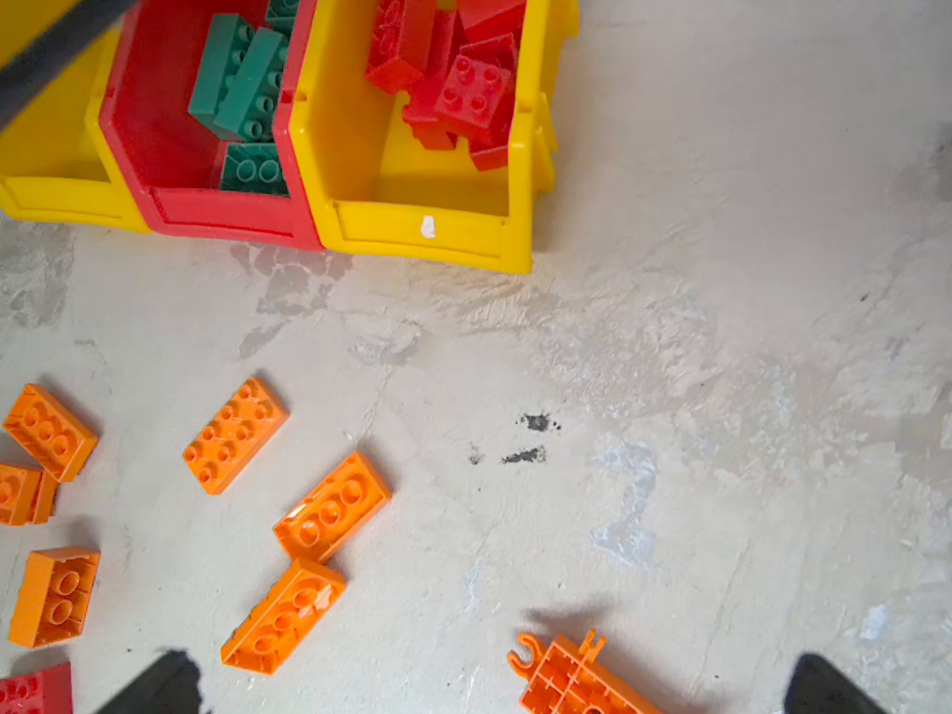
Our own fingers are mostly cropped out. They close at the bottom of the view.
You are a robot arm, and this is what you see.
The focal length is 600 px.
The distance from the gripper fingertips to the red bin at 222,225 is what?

327 mm

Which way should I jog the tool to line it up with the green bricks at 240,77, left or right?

left

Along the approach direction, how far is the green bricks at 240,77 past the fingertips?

336 mm

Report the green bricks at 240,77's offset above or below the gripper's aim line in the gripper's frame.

69 mm up

